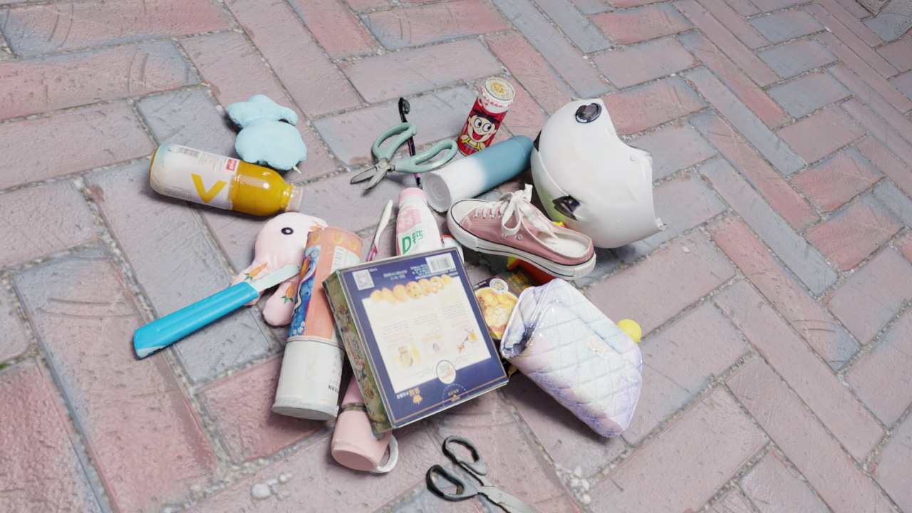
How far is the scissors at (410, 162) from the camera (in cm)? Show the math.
Edges: (350, 180), (456, 148)
Physical span parallel to the image plane: about 17.0 cm
Apparent span = sqrt((456 - 350)^2 + (180 - 148)^2) = 111 px
Focal length: about 650 px
Distance from the camera = focal length * physical span / apparent span = 650 * 17.0 / 111 = 99.5 cm
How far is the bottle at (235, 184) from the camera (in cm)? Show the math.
Edges: (149, 165), (301, 201)
Physical span parallel to the image plane: about 20.4 cm
Apparent span = sqrt((301 - 149)^2 + (201 - 165)^2) = 156 px
Distance from the camera = focal length * physical span / apparent span = 650 * 20.4 / 156 = 85.0 cm
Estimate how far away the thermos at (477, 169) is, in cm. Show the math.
Edges: (425, 196), (532, 149)
Physical span parallel to the image plane: about 18.4 cm
Apparent span = sqrt((532 - 425)^2 + (196 - 149)^2) = 117 px
Distance from the camera = focal length * physical span / apparent span = 650 * 18.4 / 117 = 102.2 cm
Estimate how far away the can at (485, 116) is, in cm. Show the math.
Edges: (504, 79), (465, 155)
Physical span parallel to the image plane: about 13.8 cm
Apparent span = sqrt((504 - 465)^2 + (155 - 79)^2) = 85 px
Distance from the camera = focal length * physical span / apparent span = 650 * 13.8 / 85 = 105.5 cm
